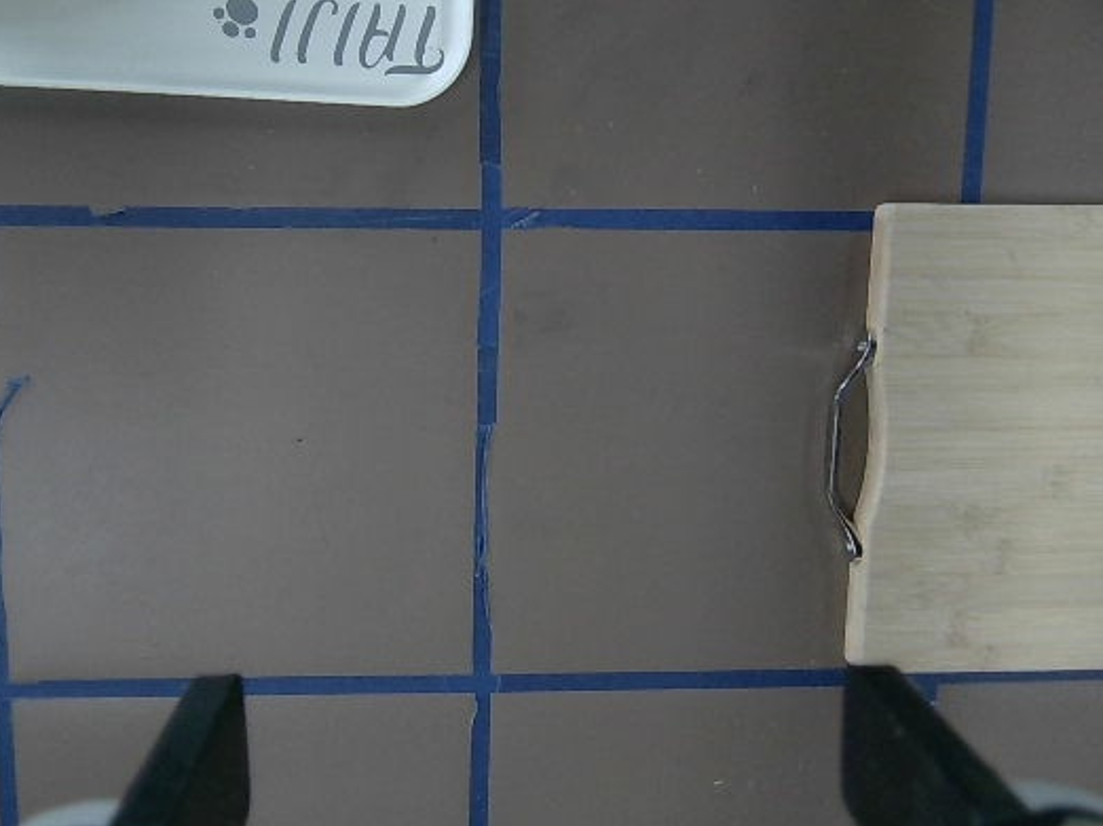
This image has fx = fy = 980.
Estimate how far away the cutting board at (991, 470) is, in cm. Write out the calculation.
Real span: about 23.3 cm
Edges: (991, 208), (991, 668)
Apparent span = 668 - 208 = 460 px
Distance = focal length * real span / apparent span = 980 * 23.3 / 460 = 49.6 cm
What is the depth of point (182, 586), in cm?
48.7
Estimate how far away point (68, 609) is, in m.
0.48
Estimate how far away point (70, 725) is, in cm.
49.5
